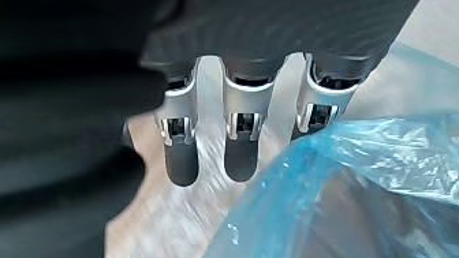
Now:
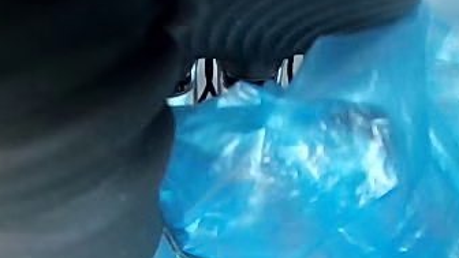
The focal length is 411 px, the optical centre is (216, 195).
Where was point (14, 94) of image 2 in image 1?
on the gripper
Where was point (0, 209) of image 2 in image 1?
moved
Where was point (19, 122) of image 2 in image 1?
on the gripper
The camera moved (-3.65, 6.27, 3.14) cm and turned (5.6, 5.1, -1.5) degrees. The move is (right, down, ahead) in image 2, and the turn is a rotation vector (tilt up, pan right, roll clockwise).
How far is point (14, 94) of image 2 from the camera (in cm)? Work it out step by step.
Same point in image 1: it moves with the camera, so can't triangulate
Depth: about 4.9 cm
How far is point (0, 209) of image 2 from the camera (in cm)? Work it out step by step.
Same point in image 1: it moved, so can't triangulate
Depth: about 6.5 cm
